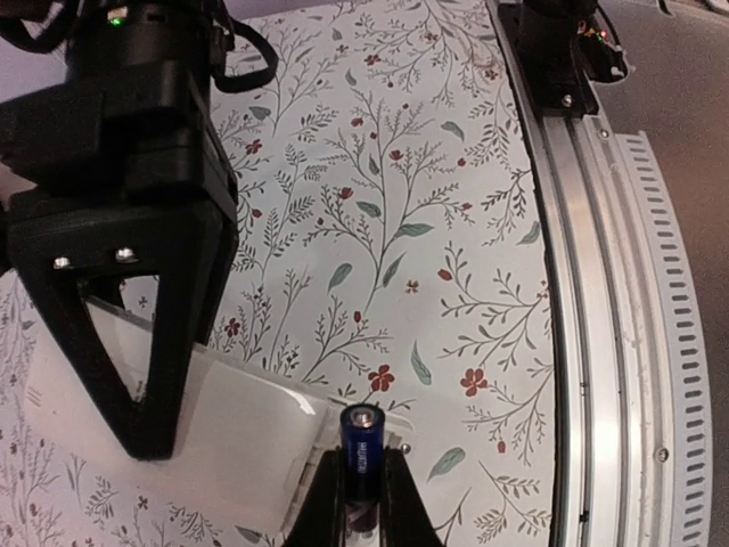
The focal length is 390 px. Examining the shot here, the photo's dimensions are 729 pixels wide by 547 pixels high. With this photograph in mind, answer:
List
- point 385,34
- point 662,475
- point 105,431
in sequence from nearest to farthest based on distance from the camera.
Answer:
point 105,431, point 662,475, point 385,34

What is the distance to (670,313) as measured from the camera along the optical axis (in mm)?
233

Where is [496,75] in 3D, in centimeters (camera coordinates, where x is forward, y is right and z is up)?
(35.0, 13.8, 19.7)

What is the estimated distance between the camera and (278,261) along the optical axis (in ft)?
1.009

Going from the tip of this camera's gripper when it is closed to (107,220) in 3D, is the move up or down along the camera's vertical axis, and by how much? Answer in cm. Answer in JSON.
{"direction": "up", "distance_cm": 6.5}

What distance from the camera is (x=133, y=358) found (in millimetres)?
102

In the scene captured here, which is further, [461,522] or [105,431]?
[461,522]

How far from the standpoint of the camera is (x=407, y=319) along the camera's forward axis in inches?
10.72

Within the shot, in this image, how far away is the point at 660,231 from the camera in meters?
0.258

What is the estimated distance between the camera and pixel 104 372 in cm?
9.5

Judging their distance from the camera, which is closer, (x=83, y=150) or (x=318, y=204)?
(x=83, y=150)

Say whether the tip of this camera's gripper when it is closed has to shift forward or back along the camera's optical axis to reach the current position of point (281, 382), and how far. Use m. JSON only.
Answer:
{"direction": "forward", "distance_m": 0.022}

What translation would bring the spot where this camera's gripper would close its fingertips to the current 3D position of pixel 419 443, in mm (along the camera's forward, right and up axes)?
(145, 38, -64)

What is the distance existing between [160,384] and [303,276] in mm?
204

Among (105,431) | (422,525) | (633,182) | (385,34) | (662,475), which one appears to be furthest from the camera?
(385,34)

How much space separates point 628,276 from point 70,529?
0.543 metres

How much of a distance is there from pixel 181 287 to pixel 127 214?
0.024 metres

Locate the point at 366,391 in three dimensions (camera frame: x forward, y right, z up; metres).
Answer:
(0.257, 0.003, -0.085)

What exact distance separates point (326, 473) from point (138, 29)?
13.5 cm

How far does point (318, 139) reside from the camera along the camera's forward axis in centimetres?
35.1

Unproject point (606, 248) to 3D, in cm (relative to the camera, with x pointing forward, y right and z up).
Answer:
(26.3, 19.2, 1.4)

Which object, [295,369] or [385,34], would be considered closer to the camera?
[295,369]

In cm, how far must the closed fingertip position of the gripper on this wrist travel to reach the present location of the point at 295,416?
2.9

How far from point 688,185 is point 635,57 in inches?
7.33

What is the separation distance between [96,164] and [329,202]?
253 mm

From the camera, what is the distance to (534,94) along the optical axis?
1.051ft

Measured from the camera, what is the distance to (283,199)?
1.084ft
